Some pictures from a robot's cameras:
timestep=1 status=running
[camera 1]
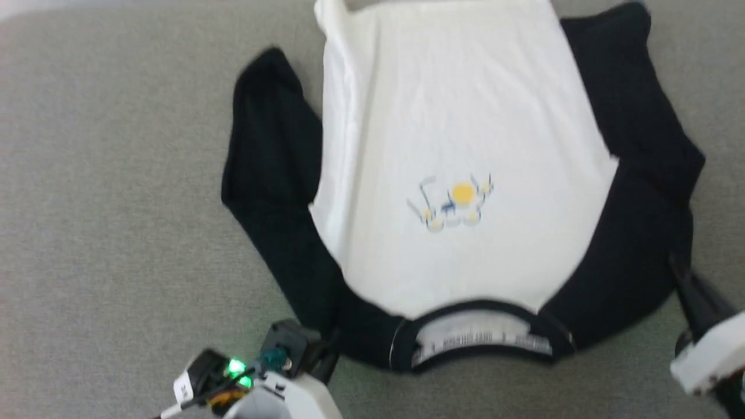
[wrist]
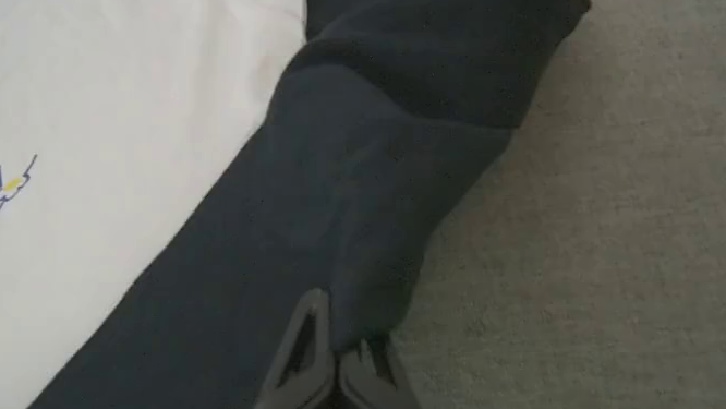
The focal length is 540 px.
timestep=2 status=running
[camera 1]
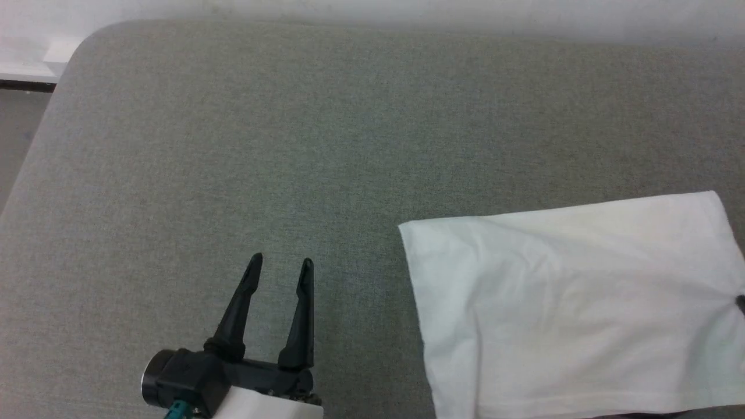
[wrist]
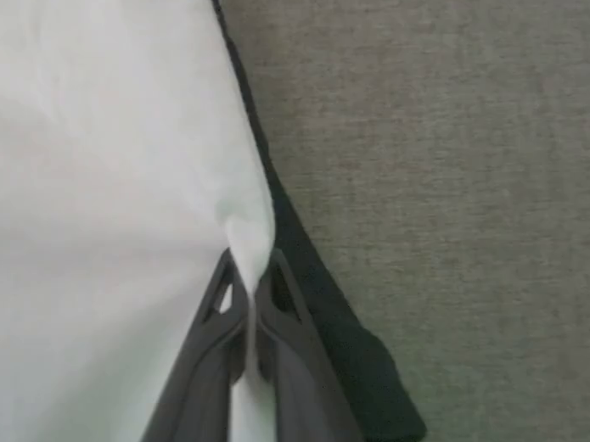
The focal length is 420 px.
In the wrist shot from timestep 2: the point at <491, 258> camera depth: 12.5 cm
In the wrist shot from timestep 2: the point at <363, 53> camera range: 12.8 cm
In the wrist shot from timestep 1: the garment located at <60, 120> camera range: 23.9 cm
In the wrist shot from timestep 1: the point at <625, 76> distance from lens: 20.3 cm
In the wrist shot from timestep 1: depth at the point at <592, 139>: 19.0 cm
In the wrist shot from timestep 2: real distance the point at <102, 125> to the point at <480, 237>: 11.6 cm
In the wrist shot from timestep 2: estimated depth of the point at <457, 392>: 12.2 cm
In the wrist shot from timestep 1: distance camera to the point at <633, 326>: 15.6 cm
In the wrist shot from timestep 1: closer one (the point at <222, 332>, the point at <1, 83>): the point at <222, 332>
